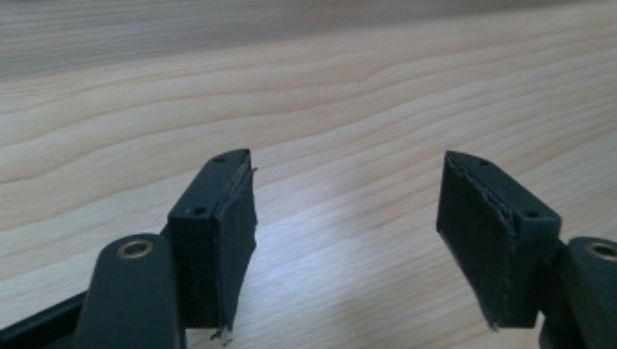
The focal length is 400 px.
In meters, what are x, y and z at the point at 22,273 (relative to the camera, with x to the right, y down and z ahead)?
(-0.079, 0.027, 0.109)

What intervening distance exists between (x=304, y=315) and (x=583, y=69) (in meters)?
0.235

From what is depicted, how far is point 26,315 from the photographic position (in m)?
0.104

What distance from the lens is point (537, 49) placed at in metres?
0.239

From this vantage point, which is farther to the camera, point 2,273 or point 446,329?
point 446,329

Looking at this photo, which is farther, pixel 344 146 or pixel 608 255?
pixel 344 146

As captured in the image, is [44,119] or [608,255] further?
[44,119]

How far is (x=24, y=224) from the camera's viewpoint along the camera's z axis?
11.6 cm

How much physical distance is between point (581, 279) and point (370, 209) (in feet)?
0.285

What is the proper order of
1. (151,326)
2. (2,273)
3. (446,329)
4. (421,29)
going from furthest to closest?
(421,29) > (446,329) > (2,273) > (151,326)

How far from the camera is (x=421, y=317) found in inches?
5.06

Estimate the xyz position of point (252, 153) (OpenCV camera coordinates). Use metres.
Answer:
(-0.021, -0.008, 0.148)

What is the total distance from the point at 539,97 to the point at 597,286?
18.3 centimetres

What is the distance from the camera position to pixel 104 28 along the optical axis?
16.3 centimetres

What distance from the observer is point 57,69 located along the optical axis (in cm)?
14.7

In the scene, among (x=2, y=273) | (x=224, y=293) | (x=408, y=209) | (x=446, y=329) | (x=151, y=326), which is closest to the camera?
(x=151, y=326)

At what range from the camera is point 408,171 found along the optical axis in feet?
0.529

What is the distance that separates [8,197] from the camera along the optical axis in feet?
0.390

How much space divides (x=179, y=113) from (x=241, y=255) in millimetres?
78

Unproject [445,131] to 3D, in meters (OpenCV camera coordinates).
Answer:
(0.063, -0.020, 0.180)

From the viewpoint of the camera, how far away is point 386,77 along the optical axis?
0.190 metres

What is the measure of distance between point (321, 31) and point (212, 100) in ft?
0.237
